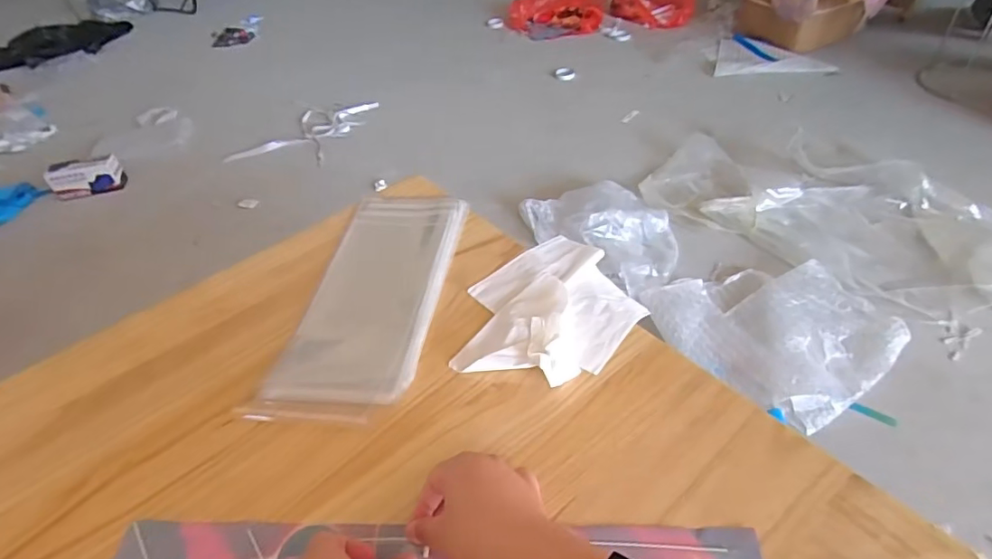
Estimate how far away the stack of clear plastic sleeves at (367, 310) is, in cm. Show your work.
Endpoints: (443, 196), (313, 420)
True size: about 31.9 cm
Size in pixels = sqrt((443 - 313)^2 + (420 - 196)^2) = 259 px
Focal length: about 540 px
Distance = focal length * true size / size in pixels = 540 * 31.9 / 259 = 66.5 cm
